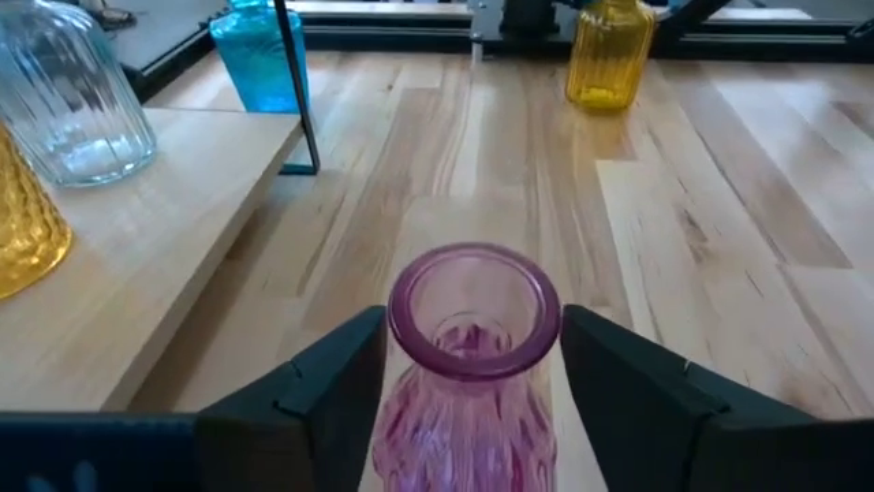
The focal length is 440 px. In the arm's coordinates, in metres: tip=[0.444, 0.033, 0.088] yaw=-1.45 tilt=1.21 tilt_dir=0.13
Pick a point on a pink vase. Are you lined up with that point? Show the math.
Pink vase: pixel (462, 438)
Going straight down, the gripper lands at: (480, 326)
Error right in the picture ≈ -0.006 m
Error up in the picture ≈ -0.022 m
Picture right, in the arm's axes = (cos(yaw), sin(yaw)) = (cos(-1.45), sin(-1.45)) = (0.121, -0.993)
Picture up, in the arm's axes = (-sin(yaw), cos(yaw)) = (0.993, 0.121)
Move = error right · picture right + error up · picture up = -0.006 · (0.121, -0.993) + (-0.022) · (0.993, 0.121) = (-0.023, 0.003) m
New position = tip + move = (0.444, 0.033) + (-0.023, 0.003) = (0.421, 0.036) m
Length of the move = √((-0.023)² + 0.003²) = 0.023 m
Lined up (within 0.02 m)? 0.023 ≥ 0.02, so no
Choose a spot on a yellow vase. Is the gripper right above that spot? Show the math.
Yellow vase: pixel (605, 36)
Going straight down, the gripper lands at: (480, 326)
Error right in the picture ≈ 0.120 m
Error up in the picture ≈ 0.305 m
Picture right, in the arm's axes = (cos(yaw), sin(yaw)) = (cos(-1.45), sin(-1.45)) = (0.121, -0.993)
Picture up, in the arm's axes = (-sin(yaw), cos(yaw)) = (0.993, 0.121)
Move = error right · picture right + error up · picture up = 0.120 · (0.121, -0.993) + 0.305 · (0.993, 0.121) = (0.317, -0.082) m
New position = tip + move = (0.444, 0.033) + (0.317, -0.082) = (0.761, -0.049) m
Length of the move = √(0.317² + (-0.082)²) = 0.327 m
Lined up (within 0.02 m)? 0.327 ≥ 0.02, so no
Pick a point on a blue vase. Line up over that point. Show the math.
Blue vase: pixel (243, 32)
Going straight down, the gripper lands at: (480, 326)
Error right in the picture ≈ -0.161 m
Error up in the picture ≈ 0.291 m
Picture right, in the arm's axes = (cos(yaw), sin(yaw)) = (cos(-1.45), sin(-1.45)) = (0.121, -0.993)
Picture up, in the arm's axes = (-sin(yaw), cos(yaw)) = (0.993, 0.121)
Move = error right · picture right + error up · picture up = -0.161 · (0.121, -0.993) + 0.291 · (0.993, 0.121) = (0.269, 0.195) m
New position = tip + move = (0.444, 0.033) + (0.269, 0.195) = (0.713, 0.228) m
Length of the move = √(0.269² + 0.195²) = 0.332 m
Lined up before the move (within 0.02 m)? 0.332 ≥ 0.02, so no
